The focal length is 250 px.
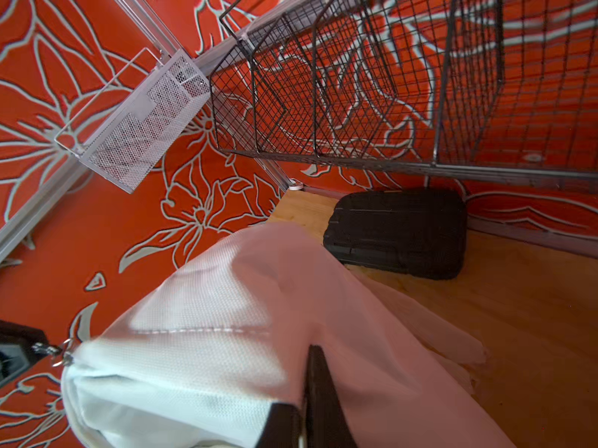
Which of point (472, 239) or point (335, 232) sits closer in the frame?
point (472, 239)

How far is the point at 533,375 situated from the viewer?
307mm

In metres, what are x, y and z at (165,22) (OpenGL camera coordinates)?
(-0.282, 0.400, -0.527)

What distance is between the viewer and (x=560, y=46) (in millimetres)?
211

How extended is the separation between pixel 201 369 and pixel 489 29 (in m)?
0.34

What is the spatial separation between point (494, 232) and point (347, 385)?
0.46 metres

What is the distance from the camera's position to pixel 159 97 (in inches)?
18.06

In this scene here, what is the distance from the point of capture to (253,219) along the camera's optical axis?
817mm

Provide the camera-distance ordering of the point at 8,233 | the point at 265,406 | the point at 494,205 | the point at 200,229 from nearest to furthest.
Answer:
the point at 265,406 → the point at 494,205 → the point at 8,233 → the point at 200,229

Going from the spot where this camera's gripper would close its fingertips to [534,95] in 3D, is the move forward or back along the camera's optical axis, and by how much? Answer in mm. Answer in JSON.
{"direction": "forward", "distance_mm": 157}

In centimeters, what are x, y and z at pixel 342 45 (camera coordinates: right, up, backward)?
(5.9, 22.8, -33.3)

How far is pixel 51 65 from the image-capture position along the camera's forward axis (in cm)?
47.0

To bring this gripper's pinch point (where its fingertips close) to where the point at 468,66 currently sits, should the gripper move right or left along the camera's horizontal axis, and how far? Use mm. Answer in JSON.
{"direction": "right", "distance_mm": 182}

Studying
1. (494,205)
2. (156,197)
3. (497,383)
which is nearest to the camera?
(497,383)

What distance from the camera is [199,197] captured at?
27.34 inches

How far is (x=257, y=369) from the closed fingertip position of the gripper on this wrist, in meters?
0.02

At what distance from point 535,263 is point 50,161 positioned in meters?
0.85

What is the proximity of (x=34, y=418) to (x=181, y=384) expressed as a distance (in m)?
0.78

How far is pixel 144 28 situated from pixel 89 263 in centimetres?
49.3

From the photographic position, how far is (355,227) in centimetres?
49.1

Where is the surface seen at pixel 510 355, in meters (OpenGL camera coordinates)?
(0.278, -0.162, -0.327)

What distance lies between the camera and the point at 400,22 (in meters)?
0.27

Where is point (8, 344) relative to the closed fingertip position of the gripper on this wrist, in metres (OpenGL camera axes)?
(-0.155, -0.012, -0.043)

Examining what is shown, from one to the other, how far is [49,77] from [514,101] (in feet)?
2.43

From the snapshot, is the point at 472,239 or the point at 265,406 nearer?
the point at 265,406

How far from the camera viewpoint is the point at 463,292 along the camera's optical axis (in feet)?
1.28

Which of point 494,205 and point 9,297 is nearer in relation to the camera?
point 494,205
